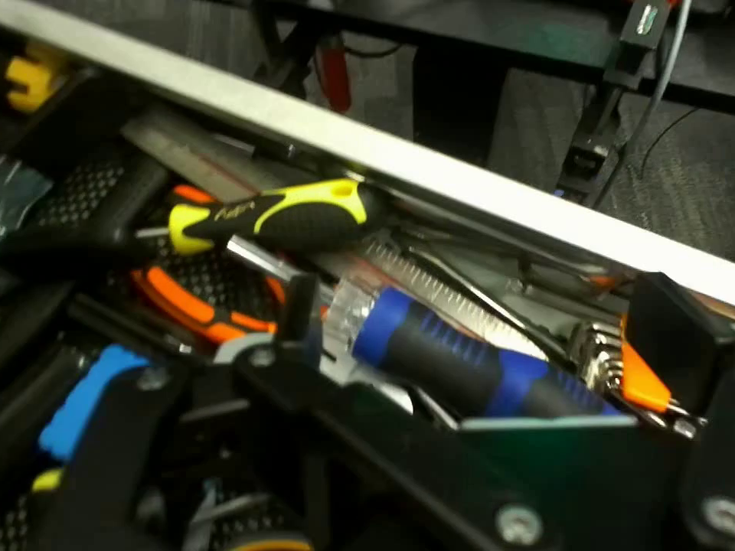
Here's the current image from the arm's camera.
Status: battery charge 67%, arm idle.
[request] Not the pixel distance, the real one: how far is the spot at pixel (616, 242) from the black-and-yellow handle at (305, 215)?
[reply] The Euclidean distance from the spot at pixel (616, 242) to the black-and-yellow handle at (305, 215) measures 15.4 cm.
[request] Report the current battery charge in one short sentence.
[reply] The battery charge is 67%.
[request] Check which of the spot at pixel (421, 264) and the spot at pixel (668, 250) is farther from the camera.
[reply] Of the spot at pixel (421, 264) and the spot at pixel (668, 250), the one sitting further away is the spot at pixel (421, 264).
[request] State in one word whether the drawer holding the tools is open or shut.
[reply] Open
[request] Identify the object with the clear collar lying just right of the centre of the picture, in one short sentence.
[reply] It is a blue-and-black screwdriver handle.
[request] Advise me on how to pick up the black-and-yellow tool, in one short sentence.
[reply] Grip it around the middle of its thick handle and lift it clear of the tools around it.
